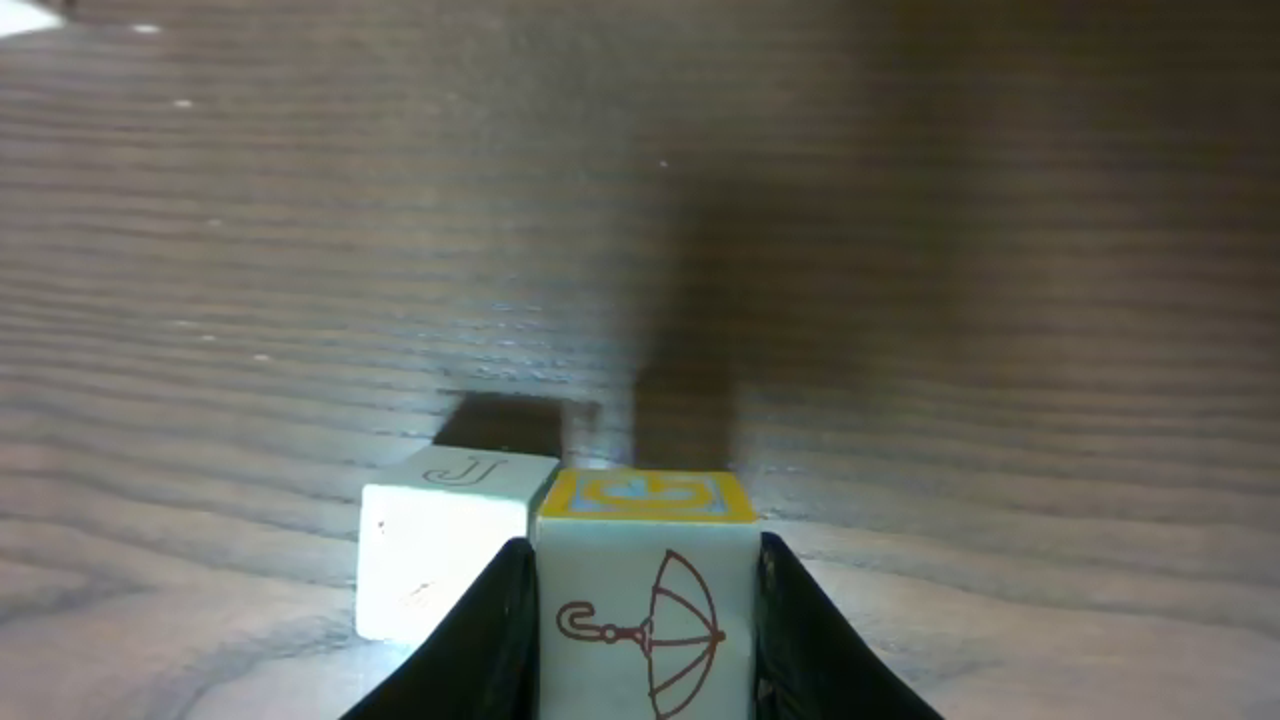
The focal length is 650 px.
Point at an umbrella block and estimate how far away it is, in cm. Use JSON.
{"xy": [647, 541], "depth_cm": 8.4}
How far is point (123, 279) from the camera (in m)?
0.146
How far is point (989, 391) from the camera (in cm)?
13.2
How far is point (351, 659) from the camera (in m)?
0.150
